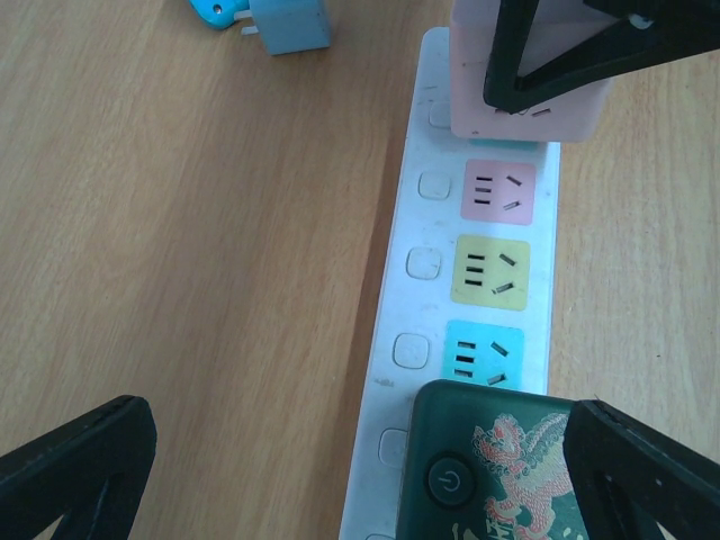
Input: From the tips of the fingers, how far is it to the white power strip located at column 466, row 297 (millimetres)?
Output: approx. 119 mm
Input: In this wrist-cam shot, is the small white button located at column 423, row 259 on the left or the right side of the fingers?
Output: right
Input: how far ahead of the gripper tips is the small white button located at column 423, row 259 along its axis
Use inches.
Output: approx. 4.7 in
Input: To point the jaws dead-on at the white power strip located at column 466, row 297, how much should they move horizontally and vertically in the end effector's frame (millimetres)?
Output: right by 48 mm, then down by 29 mm
